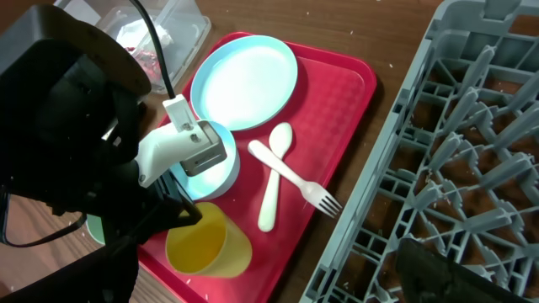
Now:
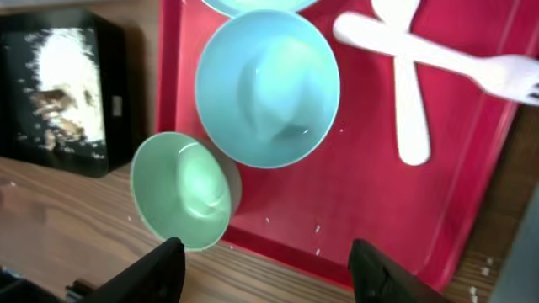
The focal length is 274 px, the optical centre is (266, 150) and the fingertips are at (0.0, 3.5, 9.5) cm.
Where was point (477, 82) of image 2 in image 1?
[301, 192]
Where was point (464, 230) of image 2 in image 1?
[273, 283]
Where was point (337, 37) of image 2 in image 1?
[249, 150]
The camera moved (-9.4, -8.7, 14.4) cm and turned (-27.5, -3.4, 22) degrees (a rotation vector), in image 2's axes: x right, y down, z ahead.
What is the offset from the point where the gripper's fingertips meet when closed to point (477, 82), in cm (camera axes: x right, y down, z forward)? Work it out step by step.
Match in image 1: (301, 192)
Lens distortion: small
Without the rotation = (301, 192) rotated by (27.5, 3.4, -22) degrees = (308, 39)
Disparity in x = 308 - 477 = -169 px
Pixels from centre = 308 - 266 = 42 px
Depth = (focal length * move right - pixels from centre * move ahead) / disparity = (274 * (-9.4) - 42 * 14.4) / (-169) = (-2575.6 - 604.8) / (-169) = -3180.4 / (-169) = 18.8 cm
Right of the camera ~ 14.7 cm
Down from the camera ~ -4.7 cm
From the fingertips = (right, down, depth) - fingertips = (14.7, -4.7, 18.8) - (0.0, 3.5, 9.5) = (14.7, -8.2, 9.3) cm
Between the fingers? no
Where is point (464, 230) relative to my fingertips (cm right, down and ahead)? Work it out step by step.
Match in image 1: (273, 283)
Lens distortion: small
Without the rotation = (273, 283) rotated by (27.5, 3.4, -22) degrees = (309, 132)
Disparity in x = 309 - 464 = -155 px
Pixels from centre = 309 - 266 = 43 px
Depth = (focal length * move right - pixels from centre * move ahead) / disparity = (274 * (-9.4) - 43 * 14.4) / (-155) = (-2575.6 - 619.2) / (-155) = -3194.8 / (-155) = 20.6 cm
Right of the camera ~ 15.1 cm
Down from the camera ~ 6.1 cm
From the fingertips = (right, down, depth) - fingertips = (15.1, 6.1, 20.6) - (0.0, 3.5, 9.5) = (15.1, 2.6, 11.1) cm
Between the fingers? no
